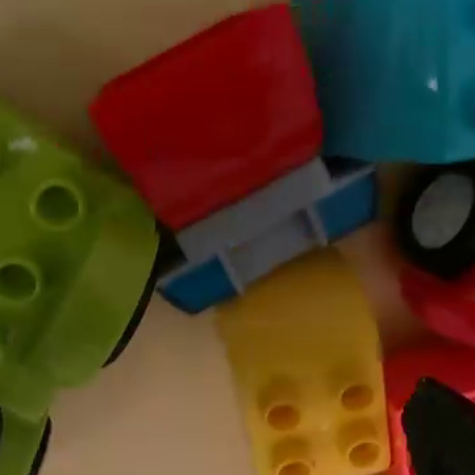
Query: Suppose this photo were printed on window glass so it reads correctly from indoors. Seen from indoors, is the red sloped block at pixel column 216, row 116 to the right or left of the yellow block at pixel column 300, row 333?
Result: left
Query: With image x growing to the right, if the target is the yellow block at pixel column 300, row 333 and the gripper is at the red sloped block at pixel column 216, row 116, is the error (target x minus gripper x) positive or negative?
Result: positive
